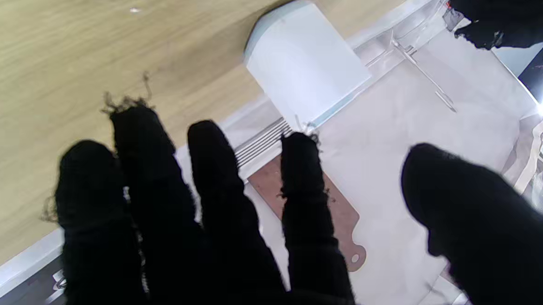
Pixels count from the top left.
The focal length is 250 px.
- Check whether the distance from the camera to pixel column 123, row 35 is below 110 mm. Yes or no?
- No
- How far would I have to move to get from pixel column 442, row 8 to pixel column 403, row 37 in a straight line (millimeters)?
- 253 mm
- Not the pixel distance, the real one: how far is pixel column 123, row 35 from pixel column 355, row 167 (millimeters)?
- 616 mm
- Where along the depth axis is pixel column 268, row 77, counting from the camera (millimeters)?
- 273 mm
- What is the depth value of pixel column 355, row 167 (millimeters)?
- 673 mm
- the depth at pixel column 442, row 8 (millimeters)?
- 900 mm
- Check which of pixel column 403, row 37 and pixel column 100, row 74 is farther from the camera.
- Pixel column 403, row 37
- From where this photo was taken, how far away is pixel column 268, row 11 (millimeters)?
- 251 mm
